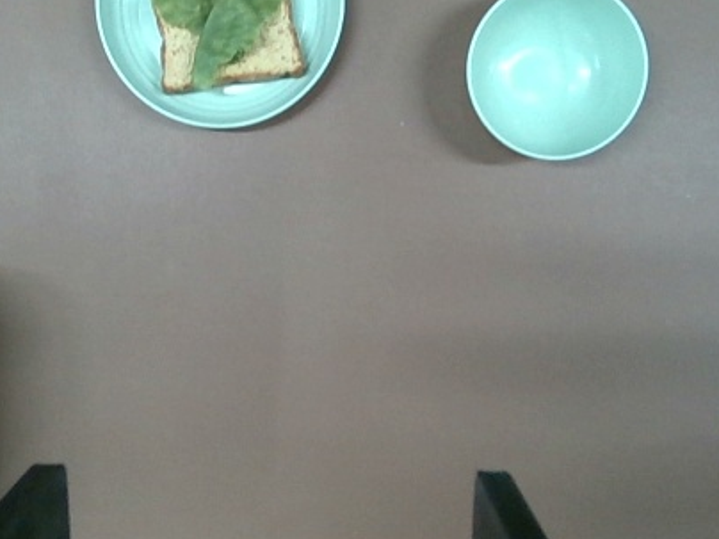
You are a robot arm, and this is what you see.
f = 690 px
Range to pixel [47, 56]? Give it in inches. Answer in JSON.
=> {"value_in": 21.8}
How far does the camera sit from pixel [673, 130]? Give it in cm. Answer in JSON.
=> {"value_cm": 57.8}
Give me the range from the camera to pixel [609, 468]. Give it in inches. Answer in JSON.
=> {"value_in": 24.1}
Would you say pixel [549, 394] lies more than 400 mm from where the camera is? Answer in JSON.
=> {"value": true}
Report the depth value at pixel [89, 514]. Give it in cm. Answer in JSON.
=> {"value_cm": 60.4}
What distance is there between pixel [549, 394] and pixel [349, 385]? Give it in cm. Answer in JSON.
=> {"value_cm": 17.0}
